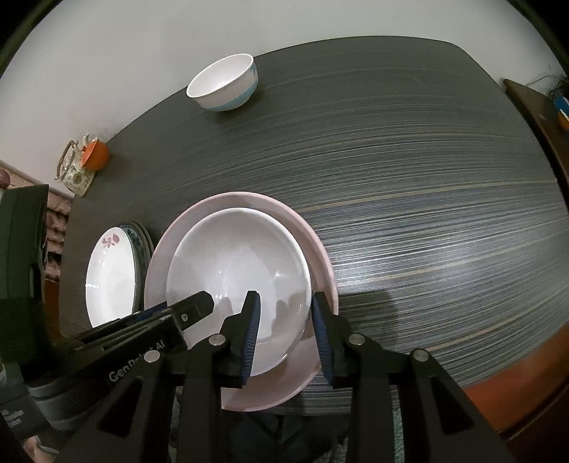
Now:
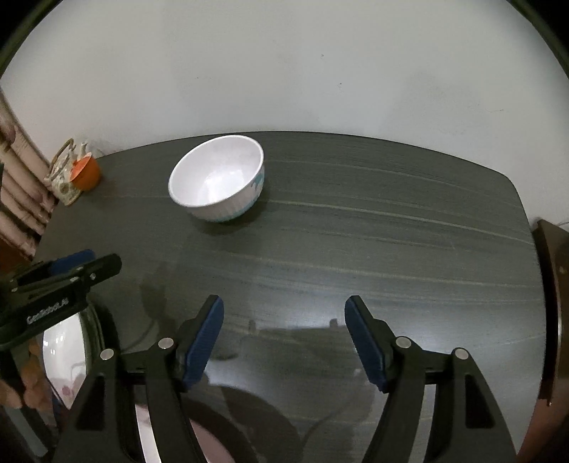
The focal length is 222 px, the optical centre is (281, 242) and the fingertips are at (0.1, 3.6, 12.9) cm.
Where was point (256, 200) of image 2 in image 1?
[256, 88]
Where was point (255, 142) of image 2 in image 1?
[243, 54]
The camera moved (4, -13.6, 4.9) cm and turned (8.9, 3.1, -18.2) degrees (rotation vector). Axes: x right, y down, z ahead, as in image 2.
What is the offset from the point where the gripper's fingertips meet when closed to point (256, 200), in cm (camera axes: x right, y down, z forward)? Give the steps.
Same point in image 1: (256, 88)
Lens distortion: too large to triangulate
Depth by eye ≈ 22.5 cm
Right of the camera ≈ -2.6 cm
Down from the camera ≈ -4.4 cm
Offset = (right, down, depth) - fingertips = (-2.6, -4.4, 22.5) - (0.1, 3.6, 12.9) = (-2.7, -8.0, 9.6) cm
Would the fingertips close on that exact spot? no
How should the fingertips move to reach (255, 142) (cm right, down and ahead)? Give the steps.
Same point in image 1: (243, 54)
Lens distortion: too large to triangulate
Depth by eye ≈ 22.0 cm
Right of the camera ≈ -2.8 cm
Down from the camera ≈ -10.8 cm
Offset = (right, down, depth) - fingertips = (-2.8, -10.8, 22.0) - (0.1, 3.6, 12.9) = (-2.9, -14.4, 9.1) cm
Would the fingertips close on that exact spot? no
